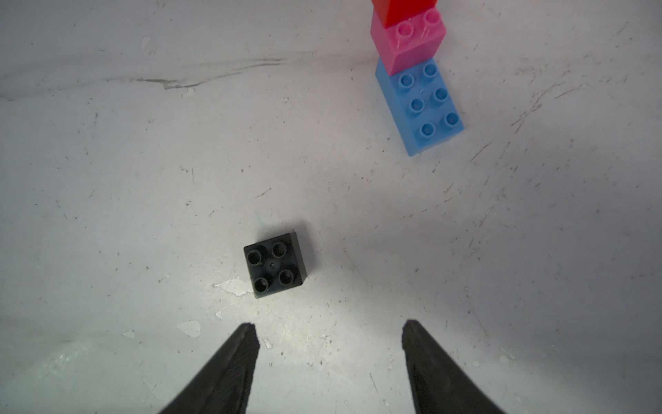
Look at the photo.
sideways and vertical correction to aim the gripper at the blue brick at pixel (427, 108), in cm?
Answer: right: 6.4 cm; up: 7.2 cm
what's the side-to-side gap from the fingers to the pink brick at pixel (404, 42)
(in cm)
Answer: right: 4.3 cm
The black brick at pixel (276, 264): left or right of the hand?
Answer: left
Give me the depth of the black brick at pixel (276, 264). (in cm)
Answer: 14.9 cm
Estimate the camera's range to the pink brick at pixel (404, 42). (in cm)
Answer: 13.2 cm
Looking at this photo, what's the depth of the blue brick at pixel (427, 108), in cm?
Answer: 15.1 cm
Vertical offset of the pink brick at pixel (404, 42) w.r.t. gripper axis, tool frame. (in cm)
Answer: up: 10.4 cm
